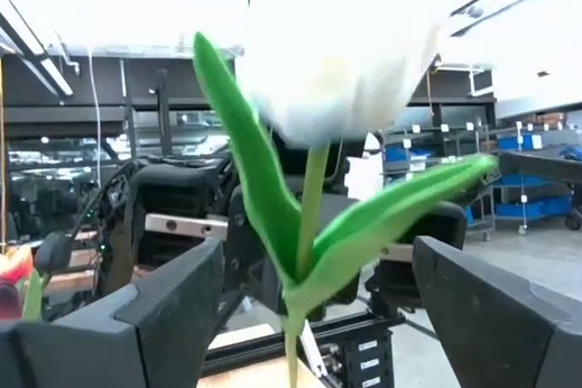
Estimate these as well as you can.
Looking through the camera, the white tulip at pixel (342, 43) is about 0.08 metres away.
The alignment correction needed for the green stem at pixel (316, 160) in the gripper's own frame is 0.00 metres left and 0.03 metres up.
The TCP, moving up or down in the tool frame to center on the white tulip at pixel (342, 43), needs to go 0.06 metres up.
